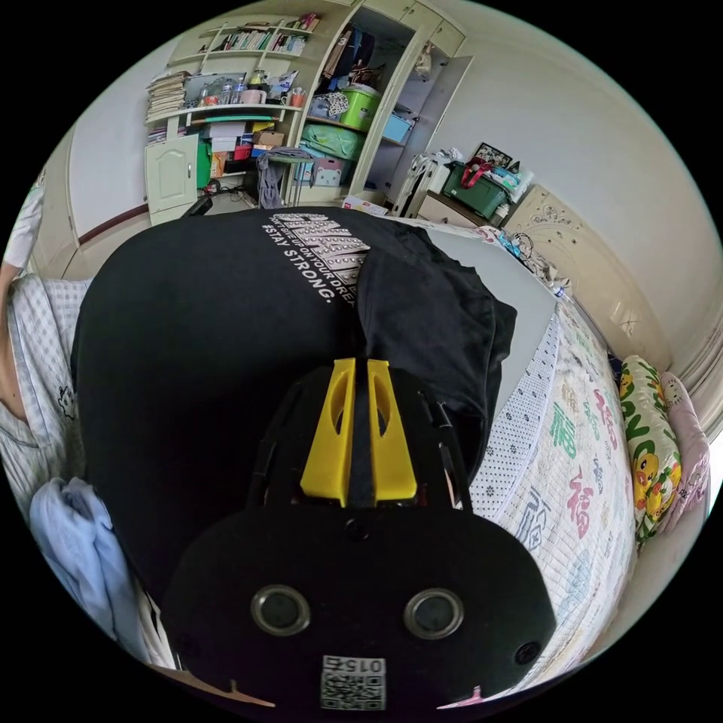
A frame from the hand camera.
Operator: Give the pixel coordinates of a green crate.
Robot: 474,192
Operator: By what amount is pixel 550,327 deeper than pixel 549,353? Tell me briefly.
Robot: The extra depth of pixel 550,327 over pixel 549,353 is 4.8 inches.
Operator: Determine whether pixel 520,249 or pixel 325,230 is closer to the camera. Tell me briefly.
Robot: In the comparison between pixel 520,249 and pixel 325,230, the closer to the camera is pixel 325,230.
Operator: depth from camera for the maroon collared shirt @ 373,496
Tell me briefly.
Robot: I can't answer that: there isn't a maroon collared shirt in the photo.
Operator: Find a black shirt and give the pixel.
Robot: 211,339
